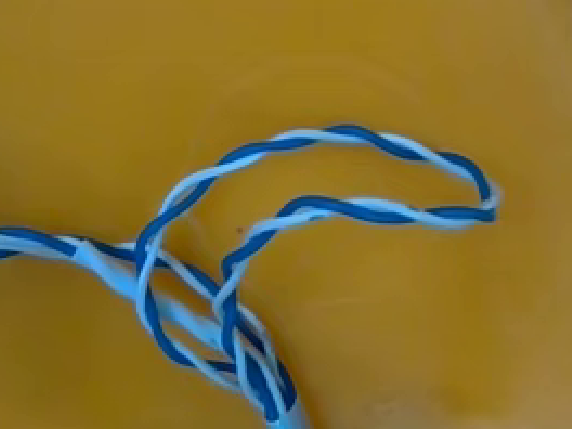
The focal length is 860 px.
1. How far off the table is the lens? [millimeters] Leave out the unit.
98
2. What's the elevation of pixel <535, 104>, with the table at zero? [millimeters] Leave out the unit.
0
